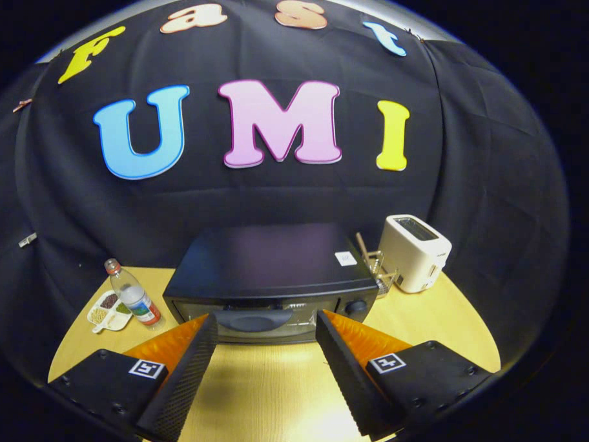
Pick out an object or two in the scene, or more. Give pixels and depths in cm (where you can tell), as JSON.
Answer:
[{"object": "clear plastic bottle", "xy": [135, 294]}, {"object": "white pop-up toaster", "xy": [414, 251], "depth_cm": 44.7}, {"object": "small clear container", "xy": [375, 268]}, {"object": "small divided dish", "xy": [108, 311], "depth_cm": 34.3}]

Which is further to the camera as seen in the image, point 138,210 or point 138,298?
point 138,210

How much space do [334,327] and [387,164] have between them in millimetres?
728

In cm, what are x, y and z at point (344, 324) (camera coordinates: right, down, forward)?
(3.5, 7.6, 12.0)

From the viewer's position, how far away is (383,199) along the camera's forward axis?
0.751 metres

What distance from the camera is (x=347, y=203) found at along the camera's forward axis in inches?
28.16

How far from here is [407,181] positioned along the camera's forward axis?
747 millimetres

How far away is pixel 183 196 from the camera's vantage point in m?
0.562

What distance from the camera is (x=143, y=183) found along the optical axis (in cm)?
50.6

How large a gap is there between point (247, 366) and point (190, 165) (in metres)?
0.591

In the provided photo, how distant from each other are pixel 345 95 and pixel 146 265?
3.149ft

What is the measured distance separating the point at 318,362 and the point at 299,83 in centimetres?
80.2

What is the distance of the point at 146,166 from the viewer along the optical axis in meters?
0.489

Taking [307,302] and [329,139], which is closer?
[307,302]

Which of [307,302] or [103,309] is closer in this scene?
[307,302]

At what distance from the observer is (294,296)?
10.68 inches

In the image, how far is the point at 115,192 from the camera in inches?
19.05

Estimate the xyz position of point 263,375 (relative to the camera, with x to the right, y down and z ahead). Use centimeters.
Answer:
(-4.5, 32.5, 28.5)
